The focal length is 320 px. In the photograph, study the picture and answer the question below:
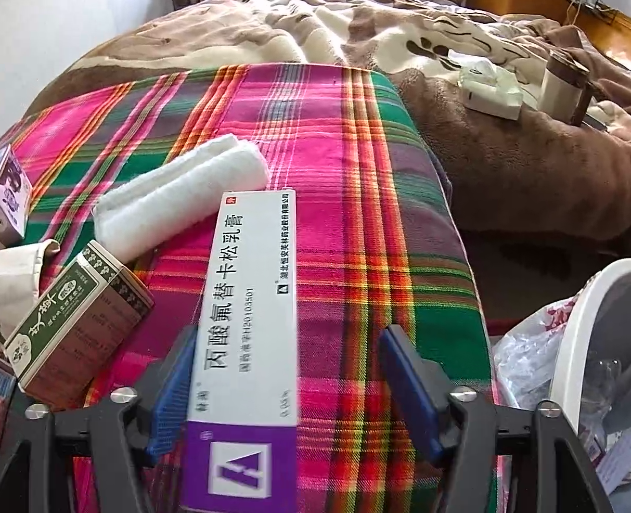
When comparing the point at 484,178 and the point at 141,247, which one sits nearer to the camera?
the point at 141,247

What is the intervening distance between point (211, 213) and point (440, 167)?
323 mm

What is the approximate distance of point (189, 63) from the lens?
0.470 meters

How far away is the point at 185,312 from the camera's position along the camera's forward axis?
13.2 centimetres

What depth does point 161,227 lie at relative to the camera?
14.6 centimetres

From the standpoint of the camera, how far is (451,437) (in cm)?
6.5

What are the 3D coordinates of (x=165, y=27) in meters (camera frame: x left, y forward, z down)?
(0.364, 0.587, -0.579)

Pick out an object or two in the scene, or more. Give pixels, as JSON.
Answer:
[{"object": "white bin", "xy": [630, 406]}, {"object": "brown blanket", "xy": [557, 156]}]

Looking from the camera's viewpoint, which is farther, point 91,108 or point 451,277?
point 91,108

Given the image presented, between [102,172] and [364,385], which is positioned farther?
[102,172]

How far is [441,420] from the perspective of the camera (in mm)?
70

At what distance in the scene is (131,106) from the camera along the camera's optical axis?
261mm

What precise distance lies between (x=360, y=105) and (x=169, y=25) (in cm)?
71.3

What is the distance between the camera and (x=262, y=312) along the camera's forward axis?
10.8cm

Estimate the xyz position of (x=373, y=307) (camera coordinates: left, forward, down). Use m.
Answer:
(-0.025, 0.134, 0.022)

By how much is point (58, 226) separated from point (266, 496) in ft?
0.686

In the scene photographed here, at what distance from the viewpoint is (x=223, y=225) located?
13.4 cm

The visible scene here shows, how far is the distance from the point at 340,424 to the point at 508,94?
47.4 cm
